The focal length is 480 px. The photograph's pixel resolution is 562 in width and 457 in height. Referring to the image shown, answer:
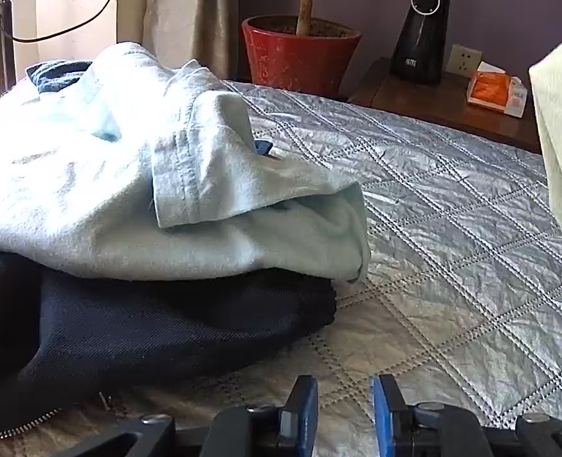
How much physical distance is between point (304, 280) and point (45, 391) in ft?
0.41

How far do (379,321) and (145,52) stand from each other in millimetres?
218

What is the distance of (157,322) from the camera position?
185 millimetres

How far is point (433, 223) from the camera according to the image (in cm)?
33.0

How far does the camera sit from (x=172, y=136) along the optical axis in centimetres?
21.5

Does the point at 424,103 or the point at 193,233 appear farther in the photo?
the point at 424,103

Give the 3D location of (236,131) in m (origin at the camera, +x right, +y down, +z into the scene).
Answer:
(-0.022, -0.047, 0.227)

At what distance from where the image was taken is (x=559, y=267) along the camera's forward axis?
0.30m

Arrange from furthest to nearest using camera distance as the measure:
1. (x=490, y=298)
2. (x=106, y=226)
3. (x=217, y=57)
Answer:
(x=217, y=57)
(x=490, y=298)
(x=106, y=226)

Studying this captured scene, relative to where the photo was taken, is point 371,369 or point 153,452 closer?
point 153,452

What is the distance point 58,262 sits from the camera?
0.626 ft

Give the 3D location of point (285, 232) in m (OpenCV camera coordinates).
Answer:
(0.002, 0.002, 0.216)

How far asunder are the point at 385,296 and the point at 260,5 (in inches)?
47.67

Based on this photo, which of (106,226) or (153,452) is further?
(106,226)

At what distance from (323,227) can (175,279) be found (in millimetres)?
74

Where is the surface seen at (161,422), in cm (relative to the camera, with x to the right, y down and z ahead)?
(-2.6, 3.9, 9.0)

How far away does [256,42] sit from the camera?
0.94 m

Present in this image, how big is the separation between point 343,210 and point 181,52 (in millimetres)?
940

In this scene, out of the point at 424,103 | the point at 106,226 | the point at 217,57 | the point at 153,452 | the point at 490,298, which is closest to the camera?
the point at 153,452

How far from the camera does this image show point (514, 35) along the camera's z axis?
3.692 ft

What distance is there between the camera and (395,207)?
343mm

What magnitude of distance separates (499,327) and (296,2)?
120.7 centimetres

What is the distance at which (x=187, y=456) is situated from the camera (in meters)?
0.09
